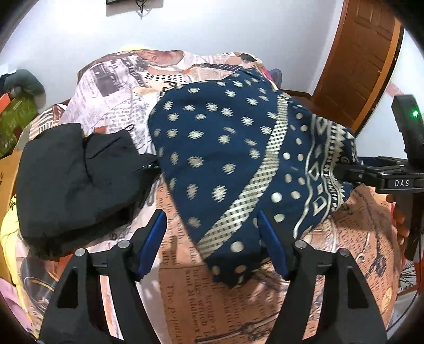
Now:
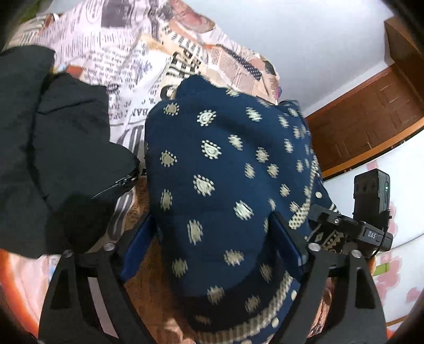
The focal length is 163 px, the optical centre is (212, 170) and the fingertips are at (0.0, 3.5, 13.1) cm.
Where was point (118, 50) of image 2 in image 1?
[123, 105]
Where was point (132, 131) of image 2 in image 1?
[151, 144]
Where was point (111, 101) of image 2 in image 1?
[133, 136]
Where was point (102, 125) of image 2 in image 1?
[131, 149]
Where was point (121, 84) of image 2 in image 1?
[135, 123]
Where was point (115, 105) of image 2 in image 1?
[136, 136]
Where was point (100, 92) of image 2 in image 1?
[122, 133]
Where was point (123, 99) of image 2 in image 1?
[139, 131]
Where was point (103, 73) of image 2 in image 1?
[120, 123]
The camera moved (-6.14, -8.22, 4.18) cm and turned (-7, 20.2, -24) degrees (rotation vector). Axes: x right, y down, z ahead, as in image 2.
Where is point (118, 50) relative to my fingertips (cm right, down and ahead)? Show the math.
Match in image 1: (123, 105)
Lens distortion: too large to triangulate
Estimated depth ≈ 15.9 cm
Right of the camera ≈ -13.9 cm
Down from the camera ≈ -17.7 cm
From the fingertips = (right, down, depth) - fingertips = (-13.9, -17.7, 15.9) - (0.0, 3.5, 13.1) = (-13.9, -21.2, 2.8) cm
Between the fingers? no
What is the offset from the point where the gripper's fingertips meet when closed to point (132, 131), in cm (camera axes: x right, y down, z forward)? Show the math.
Match in image 1: (151, 144)
Lens distortion: large, but it mostly cancels out here
Without the rotation = (151, 144) rotated by (7, -20.2, 24) degrees = (96, 72)
Shift in y = 72 - 131 = -59 px
Pixels from centre = 72 - 170 = -98 px
Depth = (focal length × move down - pixels from centre × move ahead) / shift = (163 × (-8.22) - (-98) × 4.18) / (-59) = (-1339.86 - (-409.64)) / (-59) = -930.22 / (-59) = 15.8 cm
Right of the camera ≈ -8.6 cm
Down from the camera ≈ -4.3 cm
From the fingertips = (right, down, depth) - fingertips = (-8.6, -4.3, 15.8) - (0.0, 3.5, 13.1) = (-8.6, -7.8, 2.7) cm
Between the fingers? no
